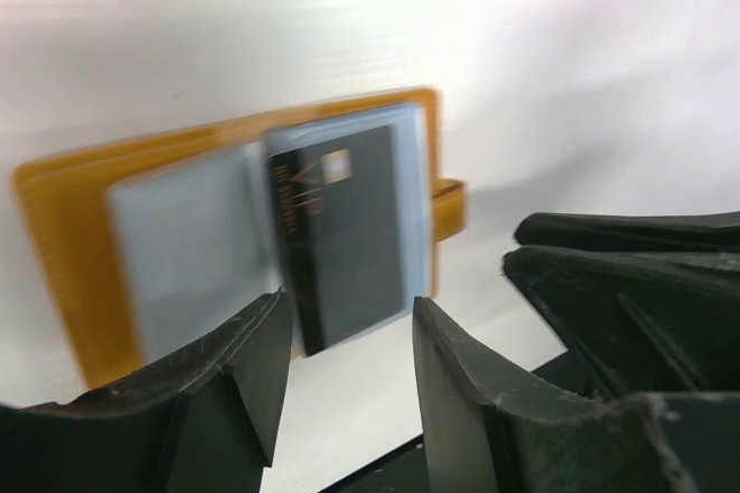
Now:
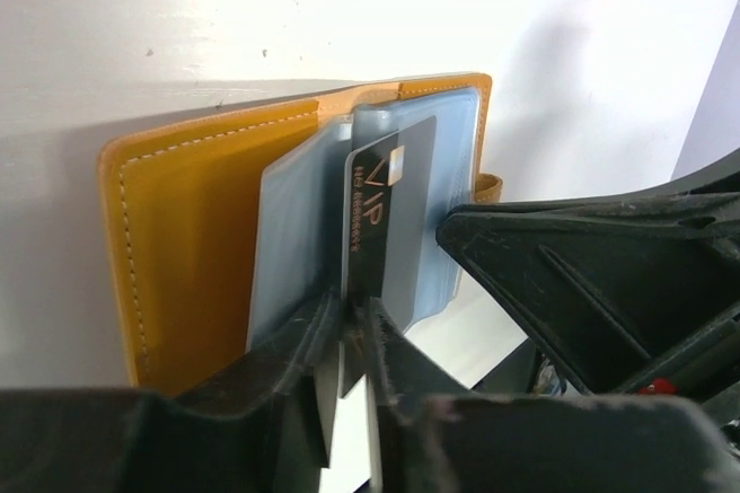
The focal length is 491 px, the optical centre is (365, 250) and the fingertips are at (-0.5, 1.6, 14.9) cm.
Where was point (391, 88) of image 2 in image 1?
[309, 111]
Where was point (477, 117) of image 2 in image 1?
[421, 128]
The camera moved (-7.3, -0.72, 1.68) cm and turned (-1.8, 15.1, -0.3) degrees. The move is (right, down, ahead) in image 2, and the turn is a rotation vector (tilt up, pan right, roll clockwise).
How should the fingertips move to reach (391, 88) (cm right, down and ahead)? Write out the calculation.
Same point in image 1: (309, 111)
Lens distortion: small
Corrected for the turn = (309, 111) rotated by (1.8, -15.1, 0.3) degrees = (170, 83)
Disparity in x = 170 − 391 = -221 px
Pixels from centre = 170 − 365 = -195 px
Depth = (focal length × move right − pixels from centre × move ahead) ÷ disparity = (491 × (-7.3) − (-195) × 1.68) ÷ (-221) = (-3584.3 − (-327.6)) ÷ (-221) = -3256.7 ÷ (-221) = 14.7 cm
Right of the camera = (x − centre x) × depth ÷ focal length = (391 − 365) × 14.7 ÷ 491 = 0.8 cm
Down from the camera = (y − centre y) × depth ÷ focal length = (88 − 250) × 14.7 ÷ 491 = -4.9 cm
Offset = (right, down, depth) − fingertips = (0.8, -4.9, 14.7) − (-0.5, 1.6, 14.9) = (1.3, -6.5, -0.2) cm
Between the fingers? no
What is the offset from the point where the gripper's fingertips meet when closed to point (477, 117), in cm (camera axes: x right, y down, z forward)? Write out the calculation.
Same point in image 1: (421, 128)
Lens distortion: small
Corrected for the turn = (421, 128) rotated by (1.8, -15.1, 0.3) degrees = (291, 111)
Disparity in x = 291 − 477 = -186 px
Pixels from centre = 291 − 365 = -74 px
Depth = (focal length × move right − pixels from centre × move ahead) ÷ disparity = (491 × (-7.3) − (-74) × 1.68) ÷ (-186) = (-3584.3 − (-124.32)) ÷ (-186) = -3459.98 ÷ (-186) = 18.6 cm
Right of the camera = (x − centre x) × depth ÷ focal length = (477 − 365) × 18.6 ÷ 491 = 4.2 cm
Down from the camera = (y − centre y) × depth ÷ focal length = (117 − 250) × 18.6 ÷ 491 = -5.0 cm
Offset = (right, down, depth) − fingertips = (4.2, -5.0, 18.6) − (-0.5, 1.6, 14.9) = (4.7, -6.6, 3.7) cm
Between the fingers? no
